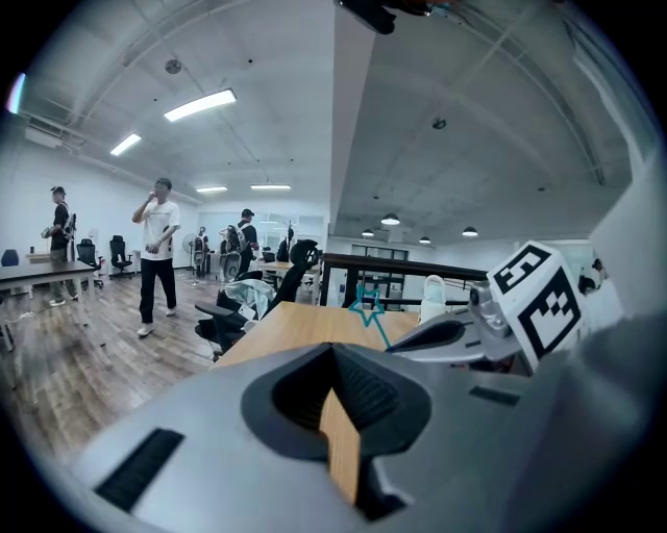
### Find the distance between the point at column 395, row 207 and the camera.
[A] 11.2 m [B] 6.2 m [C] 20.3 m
[B] 6.2 m

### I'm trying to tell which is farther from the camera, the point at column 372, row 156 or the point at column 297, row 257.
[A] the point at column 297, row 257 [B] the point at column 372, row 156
[B] the point at column 372, row 156

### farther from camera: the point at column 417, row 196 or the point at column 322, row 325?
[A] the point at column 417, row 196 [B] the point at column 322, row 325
[A] the point at column 417, row 196

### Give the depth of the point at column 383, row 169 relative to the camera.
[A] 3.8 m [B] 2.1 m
[A] 3.8 m

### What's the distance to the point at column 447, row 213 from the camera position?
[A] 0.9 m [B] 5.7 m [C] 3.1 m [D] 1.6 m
[B] 5.7 m

